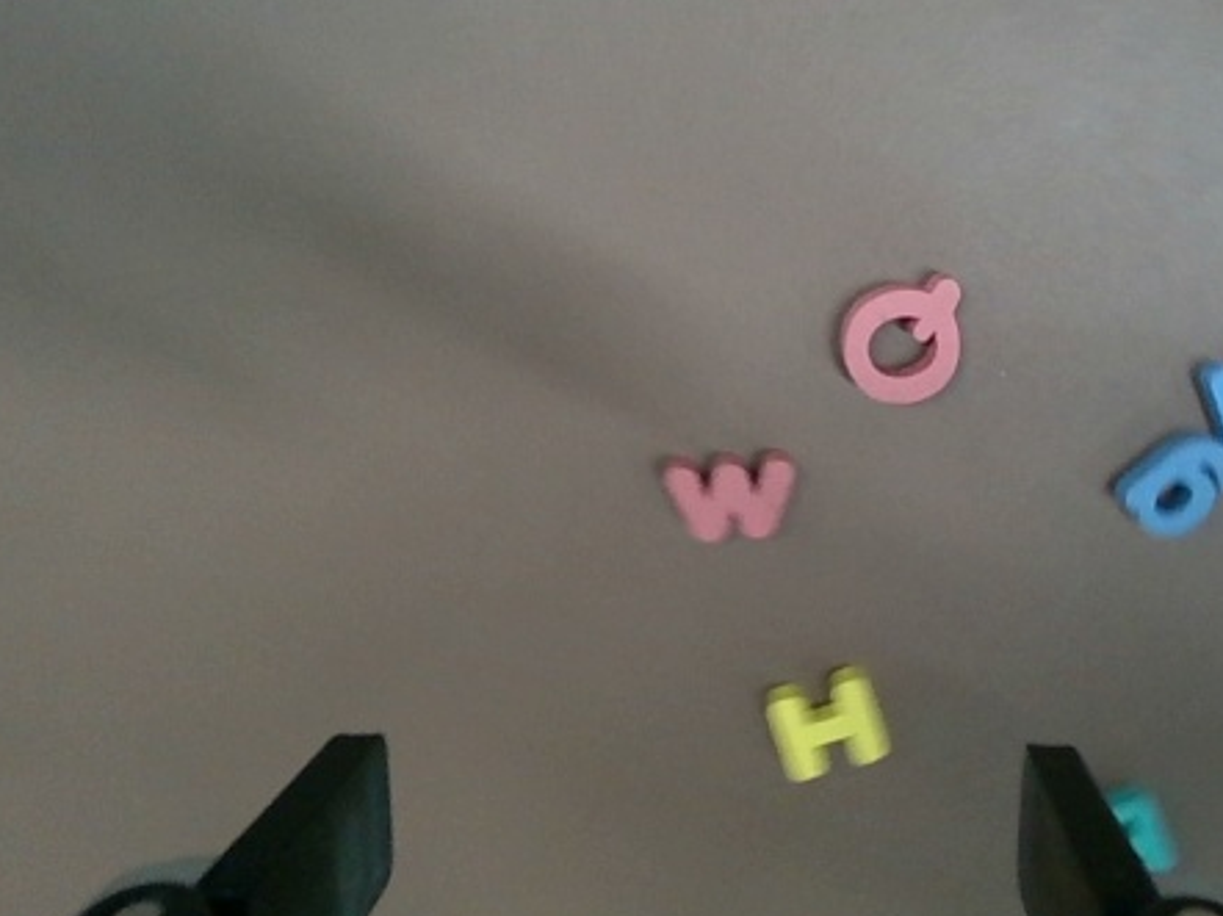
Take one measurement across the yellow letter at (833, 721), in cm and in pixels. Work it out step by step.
Actual span ≈ 3.4 cm
Endpoints: (772, 738), (879, 709)
Apparent span = sqrt((879 - 772)^2 + (738 - 709)^2) = 111 px
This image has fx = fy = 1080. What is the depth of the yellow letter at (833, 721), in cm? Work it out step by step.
Distance from the camera = focal length * actual span / apparent span = 1080 * 3.4 / 111 = 33.1 cm
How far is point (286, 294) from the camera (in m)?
0.28
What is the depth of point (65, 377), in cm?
28.9
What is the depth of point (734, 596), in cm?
32.2
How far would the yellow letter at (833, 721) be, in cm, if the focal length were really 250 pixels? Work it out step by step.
Distance from the camera = focal length * actual span / apparent span = 250 * 3.4 / 111 = 7.7 cm
